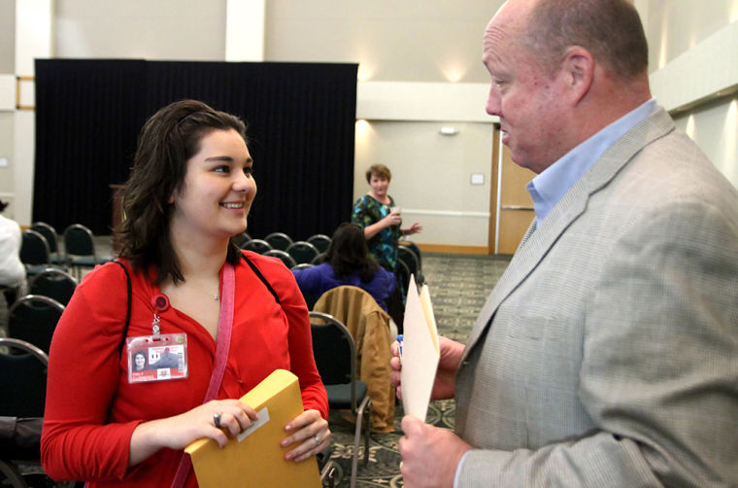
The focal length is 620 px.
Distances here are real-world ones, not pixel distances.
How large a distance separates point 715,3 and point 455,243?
7485 mm

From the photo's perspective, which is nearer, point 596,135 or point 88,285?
point 596,135

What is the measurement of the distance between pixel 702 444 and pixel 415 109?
12.7m

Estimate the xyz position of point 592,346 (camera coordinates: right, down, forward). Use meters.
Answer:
(0.29, 0.13, 0.81)

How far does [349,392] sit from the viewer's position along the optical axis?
333 cm

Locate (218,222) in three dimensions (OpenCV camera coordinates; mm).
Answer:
(-357, -52, 1483)

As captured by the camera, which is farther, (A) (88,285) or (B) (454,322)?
(B) (454,322)

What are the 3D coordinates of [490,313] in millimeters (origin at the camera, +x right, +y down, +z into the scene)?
(196, 112, 1004)

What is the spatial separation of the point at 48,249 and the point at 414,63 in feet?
28.8

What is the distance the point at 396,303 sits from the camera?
4688 millimetres

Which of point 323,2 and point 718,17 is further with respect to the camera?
point 323,2

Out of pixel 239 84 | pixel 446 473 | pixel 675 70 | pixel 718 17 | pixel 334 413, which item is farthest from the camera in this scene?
pixel 239 84

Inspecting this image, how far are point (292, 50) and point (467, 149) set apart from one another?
14.1 ft

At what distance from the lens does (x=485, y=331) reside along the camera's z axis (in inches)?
40.1

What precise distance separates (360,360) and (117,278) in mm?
2369

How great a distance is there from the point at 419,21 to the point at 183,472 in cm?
1296

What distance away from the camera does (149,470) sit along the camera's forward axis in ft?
4.45

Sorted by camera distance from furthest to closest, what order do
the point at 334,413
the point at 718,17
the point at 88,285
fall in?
the point at 718,17 → the point at 334,413 → the point at 88,285

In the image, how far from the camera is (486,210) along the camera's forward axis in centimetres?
1316

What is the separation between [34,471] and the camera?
2.38 m

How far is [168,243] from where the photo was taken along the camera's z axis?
1.49 meters

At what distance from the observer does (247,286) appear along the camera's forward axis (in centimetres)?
154

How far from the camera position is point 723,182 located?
0.87 m
